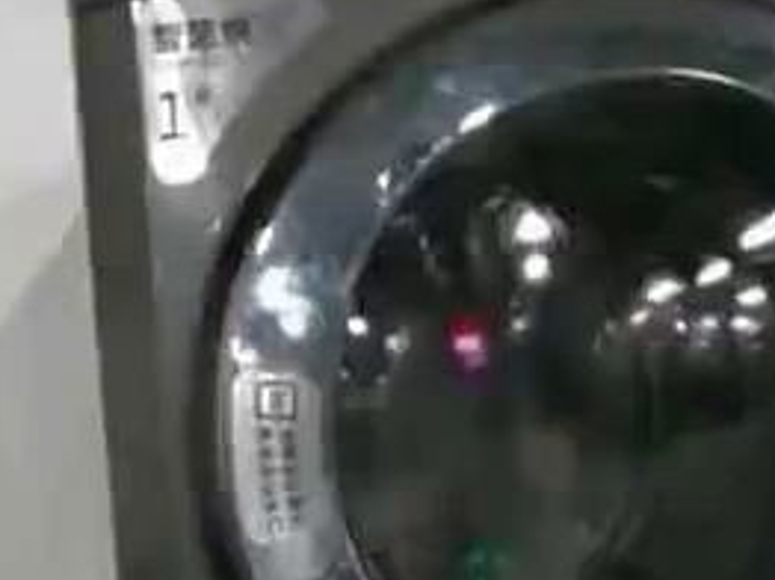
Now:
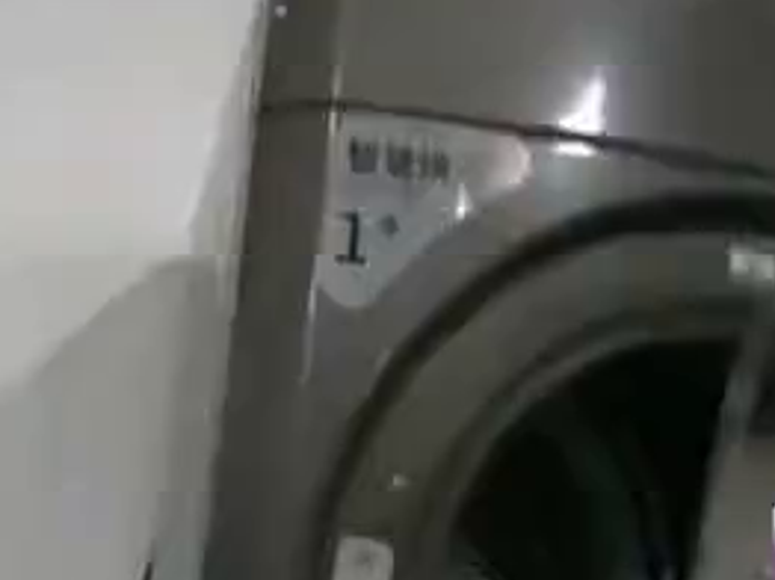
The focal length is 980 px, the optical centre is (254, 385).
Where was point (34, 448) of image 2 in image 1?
[29, 382]
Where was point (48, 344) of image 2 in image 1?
[21, 283]
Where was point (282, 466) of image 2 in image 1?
[150, 338]
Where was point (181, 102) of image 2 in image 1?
hidden
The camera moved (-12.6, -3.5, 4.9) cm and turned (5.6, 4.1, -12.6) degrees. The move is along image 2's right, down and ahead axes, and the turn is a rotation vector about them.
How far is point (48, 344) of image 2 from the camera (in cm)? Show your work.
In image 1: (21, 283)
Lens distortion: small
Without the rotation = (21, 283) rotated by (-5.6, -4.1, 12.6) degrees = (-34, 321)
Disparity in x = -34 − 48 = -82 px
Pixels from centre = -34 − 254 = -288 px
Depth = (focal length × move right − pixels from centre × move ahead) / disparity = (980 × (-12.6) − (-288) × 4.9) / (-82) = (-12348 − (-1411.2)) / (-82) = -10936.8 / (-82) = 133.4 cm
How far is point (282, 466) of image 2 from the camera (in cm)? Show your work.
In image 1: (150, 338)
Lens distortion: small
Without the rotation = (150, 338) rotated by (-5.6, -4.1, 12.6) degrees = (81, 404)
Disparity in x = 81 − 282 = -201 px
Pixels from centre = 81 − 254 = -173 px
Depth = (focal length × move right − pixels from centre × move ahead) / disparity = (980 × (-12.6) − (-173) × 4.9) / (-201) = (-12348 − (-847.7)) / (-201) = -11500.3 / (-201) = 57.2 cm
